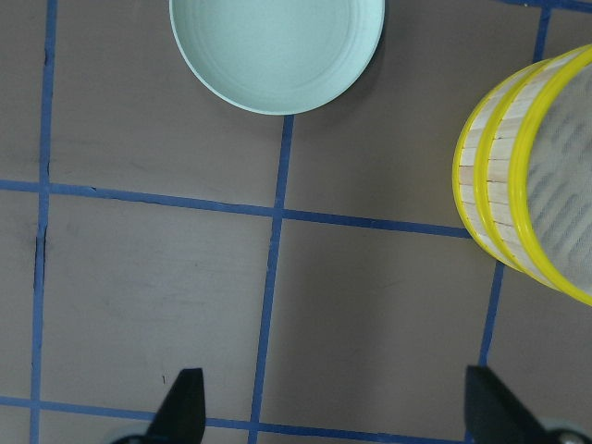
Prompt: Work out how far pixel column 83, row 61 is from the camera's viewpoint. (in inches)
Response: 16.7 inches

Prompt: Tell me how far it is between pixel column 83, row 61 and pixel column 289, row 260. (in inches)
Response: 11.3 inches

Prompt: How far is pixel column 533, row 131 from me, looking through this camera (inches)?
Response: 12.6 inches

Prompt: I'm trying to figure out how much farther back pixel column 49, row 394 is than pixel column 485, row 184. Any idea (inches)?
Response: 3.7 inches

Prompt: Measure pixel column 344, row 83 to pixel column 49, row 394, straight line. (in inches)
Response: 18.0 inches

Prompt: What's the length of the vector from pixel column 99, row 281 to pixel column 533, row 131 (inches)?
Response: 16.9 inches

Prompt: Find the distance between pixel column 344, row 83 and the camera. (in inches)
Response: 16.2 inches

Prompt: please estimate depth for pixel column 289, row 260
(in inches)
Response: 17.8 inches

